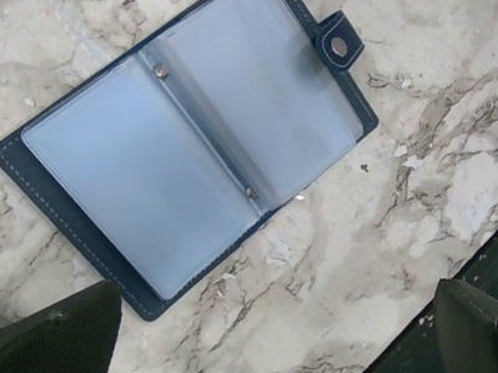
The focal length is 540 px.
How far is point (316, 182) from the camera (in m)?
0.289
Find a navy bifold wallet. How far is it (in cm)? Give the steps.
Position in the image: (171, 152)
Edges: (69, 237), (317, 22)
Size in pixels = √((317 - 69)² + (237 - 22)²) = 328 px
Actual size ≈ 15.8 cm
Distance from the camera = focal length × actual size / size in pixels = 540 × 15.8 / 328 = 26.0 cm
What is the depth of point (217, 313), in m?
0.275
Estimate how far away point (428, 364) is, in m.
0.332
